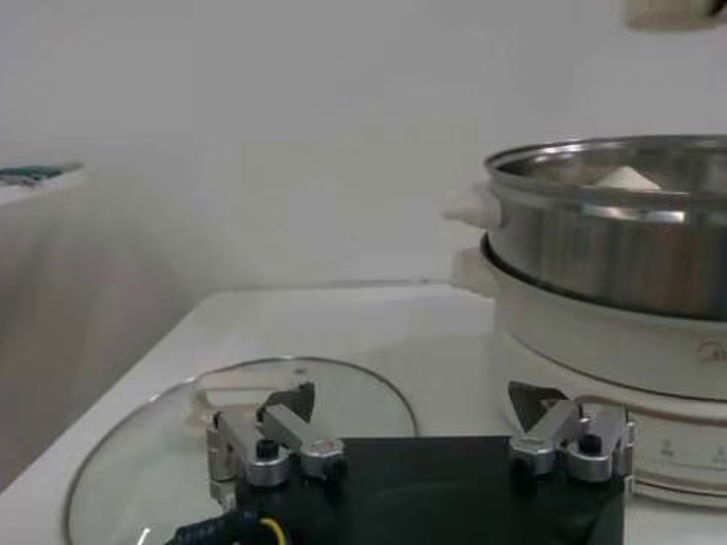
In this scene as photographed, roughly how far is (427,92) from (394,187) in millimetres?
134

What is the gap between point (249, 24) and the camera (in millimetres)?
642

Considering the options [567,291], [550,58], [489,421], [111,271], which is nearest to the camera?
[567,291]

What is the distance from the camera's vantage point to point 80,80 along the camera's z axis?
0.690 metres

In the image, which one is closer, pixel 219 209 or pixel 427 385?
pixel 427 385

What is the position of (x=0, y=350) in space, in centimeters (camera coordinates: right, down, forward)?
(-62.4, 13.4, 86.2)

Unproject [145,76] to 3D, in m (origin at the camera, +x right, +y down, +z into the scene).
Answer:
(-0.297, -0.268, 0.679)

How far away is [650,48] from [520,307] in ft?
1.537

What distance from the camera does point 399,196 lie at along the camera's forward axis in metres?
0.701

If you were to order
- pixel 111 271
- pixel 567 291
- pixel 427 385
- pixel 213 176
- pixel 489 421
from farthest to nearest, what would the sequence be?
pixel 111 271 > pixel 213 176 > pixel 427 385 > pixel 489 421 > pixel 567 291

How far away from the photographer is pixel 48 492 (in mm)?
397

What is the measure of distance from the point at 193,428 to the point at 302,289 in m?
0.359

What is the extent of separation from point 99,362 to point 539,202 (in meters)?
0.809

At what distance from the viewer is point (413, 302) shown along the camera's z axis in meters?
0.681

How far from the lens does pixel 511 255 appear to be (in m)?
0.349

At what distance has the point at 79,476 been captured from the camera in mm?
406

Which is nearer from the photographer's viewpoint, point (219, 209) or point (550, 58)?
point (550, 58)

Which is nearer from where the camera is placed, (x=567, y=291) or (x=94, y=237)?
(x=567, y=291)

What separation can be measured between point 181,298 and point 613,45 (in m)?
0.720

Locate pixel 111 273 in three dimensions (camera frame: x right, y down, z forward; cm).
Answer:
(-39.9, 0.1, 79.1)

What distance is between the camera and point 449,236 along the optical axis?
71.3cm

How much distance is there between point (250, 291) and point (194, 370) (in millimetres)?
231

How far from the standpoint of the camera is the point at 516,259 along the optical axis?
1.126 ft
